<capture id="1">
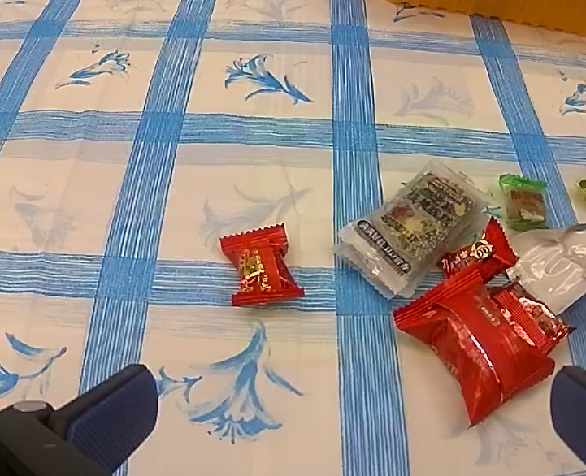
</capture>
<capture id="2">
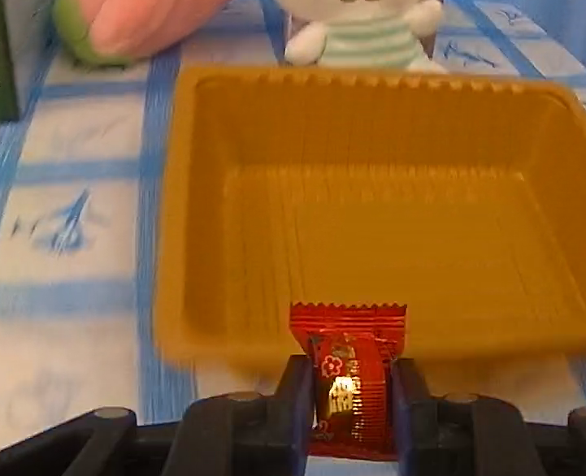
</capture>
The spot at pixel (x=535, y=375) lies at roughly 30.5 centimetres from the camera.
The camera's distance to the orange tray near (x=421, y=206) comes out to 39.0 centimetres.
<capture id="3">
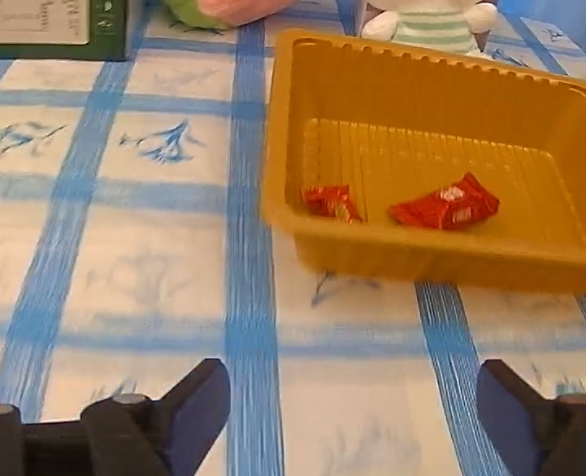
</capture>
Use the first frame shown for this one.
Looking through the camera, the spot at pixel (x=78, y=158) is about 34.7 centimetres away.
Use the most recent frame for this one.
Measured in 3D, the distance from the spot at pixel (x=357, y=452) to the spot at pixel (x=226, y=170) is 22.1 centimetres.
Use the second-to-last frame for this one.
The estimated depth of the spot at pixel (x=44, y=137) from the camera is 42.2 centimetres.
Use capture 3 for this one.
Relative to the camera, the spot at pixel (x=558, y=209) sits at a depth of 44.0 centimetres.
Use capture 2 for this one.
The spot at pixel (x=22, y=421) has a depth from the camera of 26.8 centimetres.
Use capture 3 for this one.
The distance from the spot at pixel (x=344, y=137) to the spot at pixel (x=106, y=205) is 18.9 centimetres.
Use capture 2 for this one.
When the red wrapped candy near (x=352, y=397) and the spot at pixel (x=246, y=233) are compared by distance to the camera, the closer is the red wrapped candy near (x=352, y=397).
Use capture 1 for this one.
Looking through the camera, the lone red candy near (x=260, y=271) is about 28.2 centimetres away.
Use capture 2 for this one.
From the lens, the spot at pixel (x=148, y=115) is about 45.0 centimetres away.
